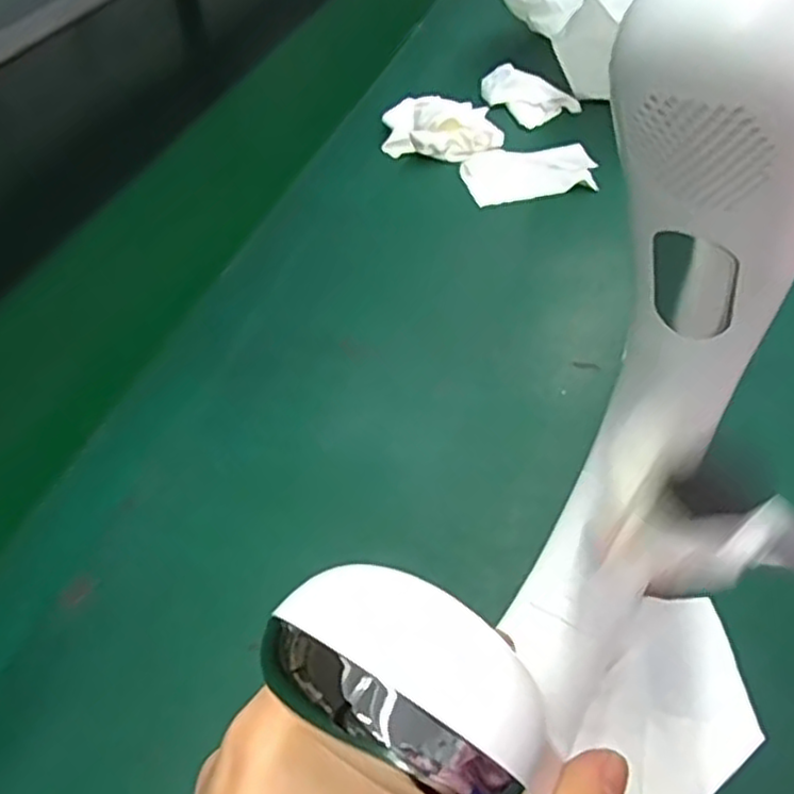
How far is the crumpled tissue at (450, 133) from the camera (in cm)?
57.9
